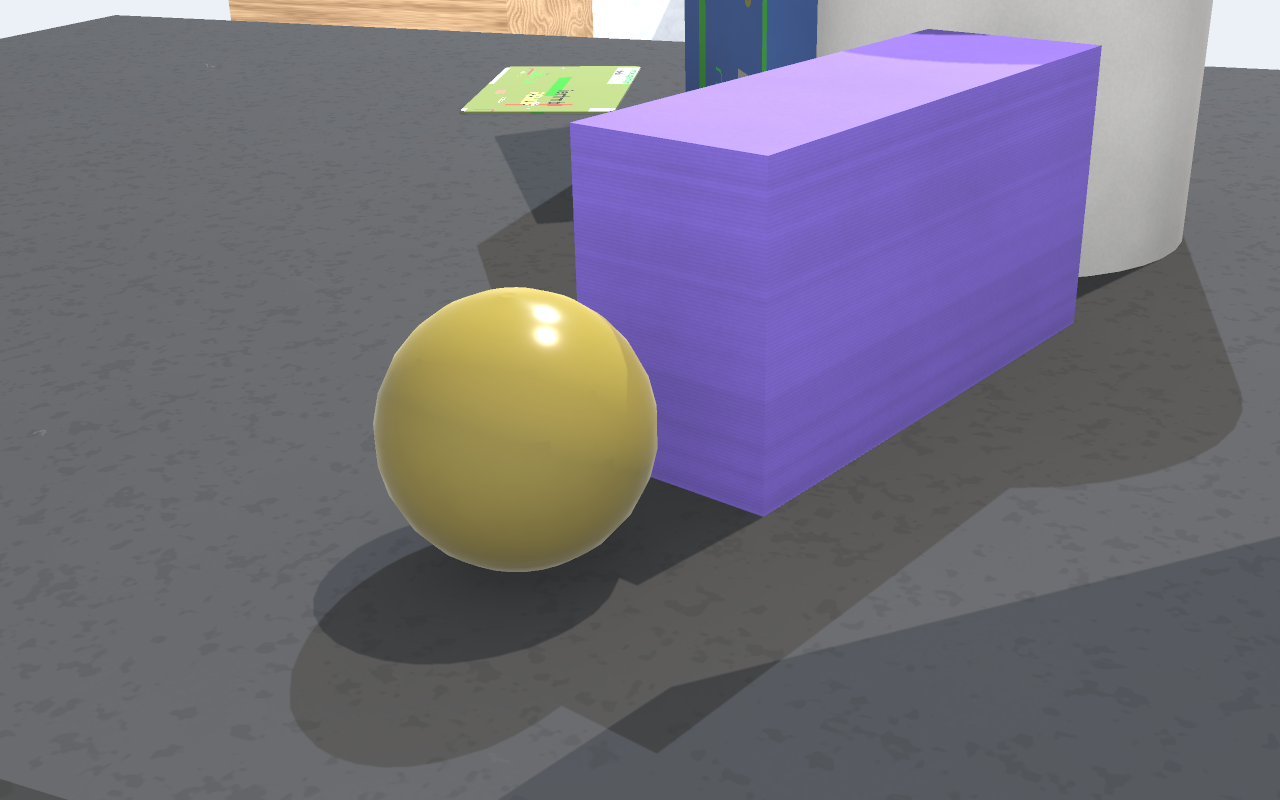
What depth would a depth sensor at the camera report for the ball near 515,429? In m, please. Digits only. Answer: 0.183
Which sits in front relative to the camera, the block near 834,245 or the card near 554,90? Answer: block
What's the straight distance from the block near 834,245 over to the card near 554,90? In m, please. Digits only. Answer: 0.330
